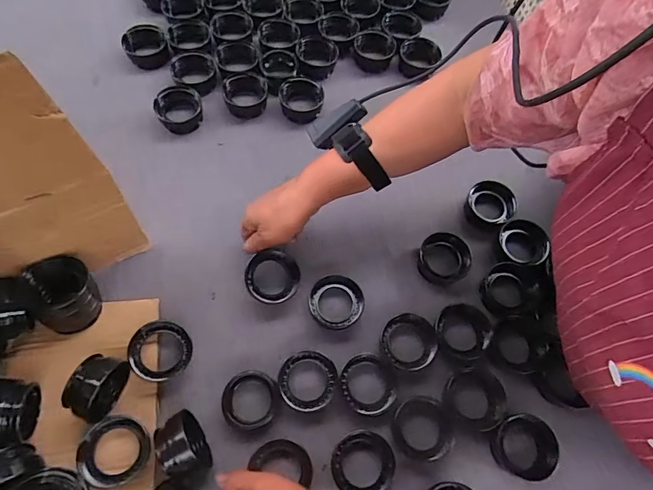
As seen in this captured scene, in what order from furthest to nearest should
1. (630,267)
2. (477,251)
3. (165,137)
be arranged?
1. (165,137)
2. (477,251)
3. (630,267)

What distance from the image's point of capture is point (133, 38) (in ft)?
2.380

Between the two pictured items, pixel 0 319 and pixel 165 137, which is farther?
pixel 165 137

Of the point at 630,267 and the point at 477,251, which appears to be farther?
the point at 477,251

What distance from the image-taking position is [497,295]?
59.0cm

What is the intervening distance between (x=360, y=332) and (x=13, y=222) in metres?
0.403

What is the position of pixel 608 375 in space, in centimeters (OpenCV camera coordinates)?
(19.7, 9.1, 29.9)

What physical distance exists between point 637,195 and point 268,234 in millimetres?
355

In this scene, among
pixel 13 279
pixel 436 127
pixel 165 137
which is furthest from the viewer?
pixel 165 137

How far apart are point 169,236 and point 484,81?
445mm

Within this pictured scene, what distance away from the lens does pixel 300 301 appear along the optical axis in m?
0.561

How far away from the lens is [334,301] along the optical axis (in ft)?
1.801

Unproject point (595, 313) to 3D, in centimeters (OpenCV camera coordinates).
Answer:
(18.7, 4.8, 29.8)

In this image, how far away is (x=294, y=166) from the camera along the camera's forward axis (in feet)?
2.223

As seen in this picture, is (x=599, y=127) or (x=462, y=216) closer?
(x=599, y=127)

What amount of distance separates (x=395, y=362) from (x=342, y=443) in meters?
0.111

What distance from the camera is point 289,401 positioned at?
0.493 m

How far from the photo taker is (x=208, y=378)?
0.524 metres

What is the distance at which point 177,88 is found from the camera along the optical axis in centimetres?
67.3

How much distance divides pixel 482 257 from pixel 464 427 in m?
0.233

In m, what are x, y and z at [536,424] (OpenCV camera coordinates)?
(0.241, 0.207, 0.491)

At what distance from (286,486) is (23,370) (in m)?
0.342

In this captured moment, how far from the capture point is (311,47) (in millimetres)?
715
